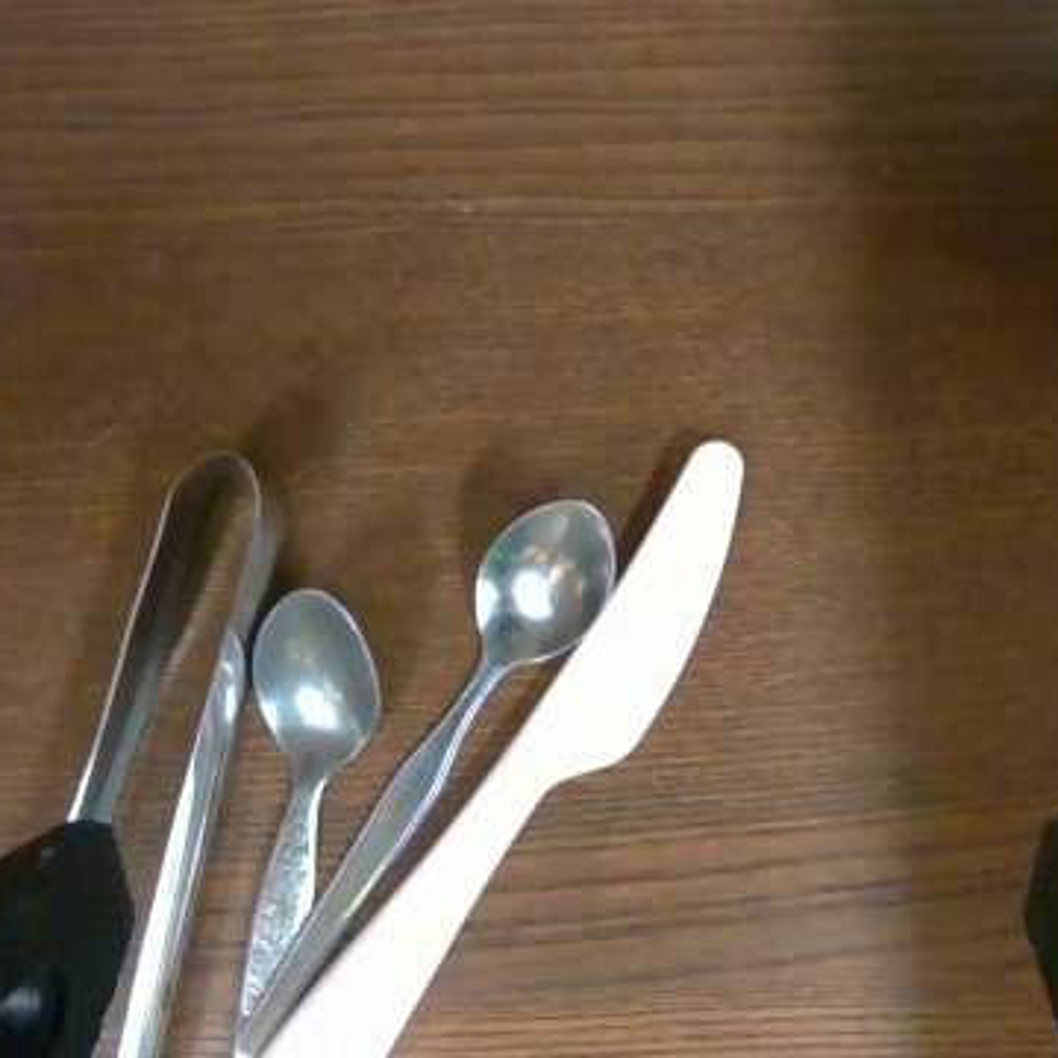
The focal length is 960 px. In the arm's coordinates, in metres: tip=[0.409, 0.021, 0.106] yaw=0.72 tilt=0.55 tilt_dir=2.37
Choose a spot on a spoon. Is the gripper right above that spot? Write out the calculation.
Spoon: at (318, 680)
Where the gripper would land: (602, 736)
Gap right in the image ≈ -0.057 m
Gap up in the image ≈ 0.012 m
Image right, in the arm's axes = (cos(yaw), sin(yaw)) = (cos(0.72), sin(0.72)) = (0.752, 0.659)
Image up, in the arm's axes = (-sin(yaw), cos(yaw)) = (-0.659, 0.752)
Move = gap right · image right + gap up · image up = -0.057 · (0.752, 0.659) + 0.012 · (-0.659, 0.752) = (-0.051, -0.029) m
Target = tip + move = (0.409, 0.021) + (-0.051, -0.029) = (0.358, -0.008) m
Length of the move = √((-0.051)² + (-0.029)²) = 0.059 m
Lined up (within 0.02 m)? 0.059 ≥ 0.02, so no
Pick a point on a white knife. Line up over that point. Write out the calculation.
White knife: at (603, 700)
Where the gripper would land: (602, 736)
Gap right in the image ≈ 0.000 m
Gap up in the image ≈ 0.007 m
Image right, in the arm's axes = (cos(yaw), sin(yaw)) = (cos(0.72), sin(0.72)) = (0.752, 0.659)
Image up, in the arm's axes = (-sin(yaw), cos(yaw)) = (-0.659, 0.752)
Move = gap right · image right + gap up · image up = 0.000 · (0.752, 0.659) + 0.007 · (-0.659, 0.752) = (-0.005, 0.005) m
Target = tip + move = (0.409, 0.021) + (-0.005, 0.005) = (0.404, 0.026) m
Length of the move = √((-0.005)² + 0.005²) = 0.007 m
Lined up to begin with (within 0.02 m)? 0.007 < 0.02, so yes
